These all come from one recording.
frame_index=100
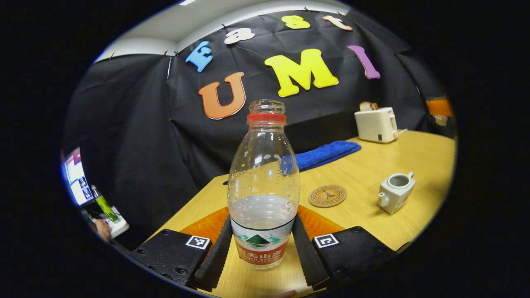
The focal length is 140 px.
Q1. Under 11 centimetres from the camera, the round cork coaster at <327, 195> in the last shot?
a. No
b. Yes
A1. a

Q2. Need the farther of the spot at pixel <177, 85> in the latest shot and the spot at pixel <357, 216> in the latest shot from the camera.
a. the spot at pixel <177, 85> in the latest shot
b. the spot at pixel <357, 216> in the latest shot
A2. a

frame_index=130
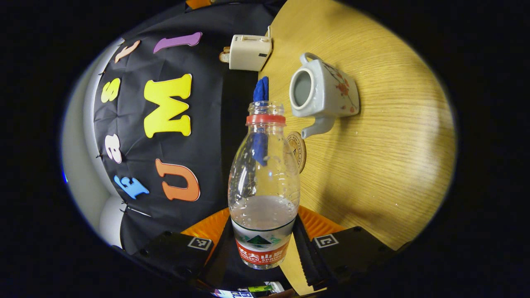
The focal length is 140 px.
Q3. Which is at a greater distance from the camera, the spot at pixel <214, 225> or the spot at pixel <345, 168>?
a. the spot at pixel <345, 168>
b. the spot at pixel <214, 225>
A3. a

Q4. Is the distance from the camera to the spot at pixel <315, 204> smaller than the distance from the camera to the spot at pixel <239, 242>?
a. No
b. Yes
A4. a

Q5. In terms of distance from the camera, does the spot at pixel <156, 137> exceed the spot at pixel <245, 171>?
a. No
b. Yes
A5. b

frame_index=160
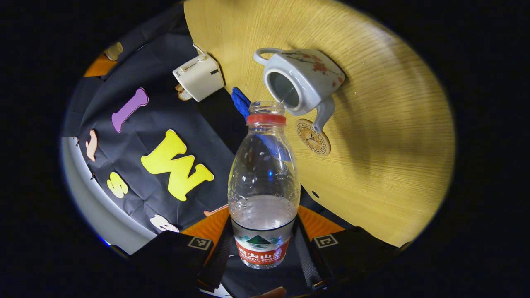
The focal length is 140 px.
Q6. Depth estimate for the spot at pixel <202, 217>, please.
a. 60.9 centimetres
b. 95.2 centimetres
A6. a

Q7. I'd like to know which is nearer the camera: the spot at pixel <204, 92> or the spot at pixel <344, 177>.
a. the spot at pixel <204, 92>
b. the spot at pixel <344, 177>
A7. b

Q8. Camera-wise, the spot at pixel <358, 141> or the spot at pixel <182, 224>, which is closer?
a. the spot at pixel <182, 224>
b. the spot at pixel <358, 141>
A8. b

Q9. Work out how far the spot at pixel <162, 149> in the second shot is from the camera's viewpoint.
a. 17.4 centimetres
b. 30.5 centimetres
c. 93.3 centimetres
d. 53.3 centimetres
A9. d

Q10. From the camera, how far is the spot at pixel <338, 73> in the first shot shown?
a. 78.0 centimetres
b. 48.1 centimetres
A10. b

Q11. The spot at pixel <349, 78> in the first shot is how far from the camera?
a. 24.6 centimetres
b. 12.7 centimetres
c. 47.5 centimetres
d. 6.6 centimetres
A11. c

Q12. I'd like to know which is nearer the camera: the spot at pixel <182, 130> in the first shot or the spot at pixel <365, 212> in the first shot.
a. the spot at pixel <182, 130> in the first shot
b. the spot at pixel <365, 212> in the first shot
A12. b

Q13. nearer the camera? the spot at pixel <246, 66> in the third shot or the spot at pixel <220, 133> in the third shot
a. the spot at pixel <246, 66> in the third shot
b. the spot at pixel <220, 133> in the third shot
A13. a

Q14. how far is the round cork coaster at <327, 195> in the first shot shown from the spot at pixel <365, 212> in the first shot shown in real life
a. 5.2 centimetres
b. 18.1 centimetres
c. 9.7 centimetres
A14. c

